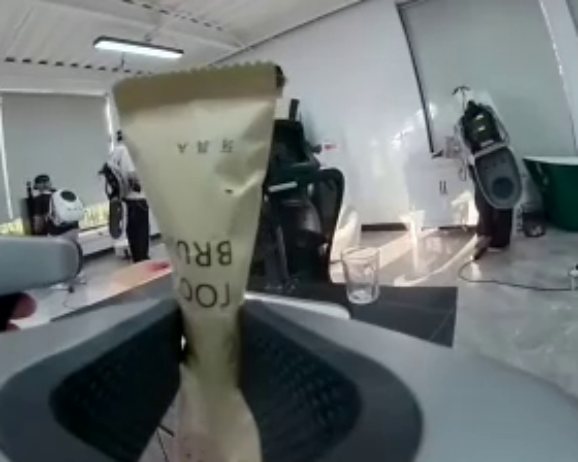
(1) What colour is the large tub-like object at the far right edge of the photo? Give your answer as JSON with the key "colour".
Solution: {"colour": "green"}
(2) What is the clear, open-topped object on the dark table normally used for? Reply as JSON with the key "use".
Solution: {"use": "holding drinks"}
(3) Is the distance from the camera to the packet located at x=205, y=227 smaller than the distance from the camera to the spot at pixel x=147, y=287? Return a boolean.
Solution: True
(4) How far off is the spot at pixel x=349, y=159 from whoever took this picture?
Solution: 3.78 metres.
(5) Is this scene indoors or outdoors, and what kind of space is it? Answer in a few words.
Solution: Indoors, a large bright room
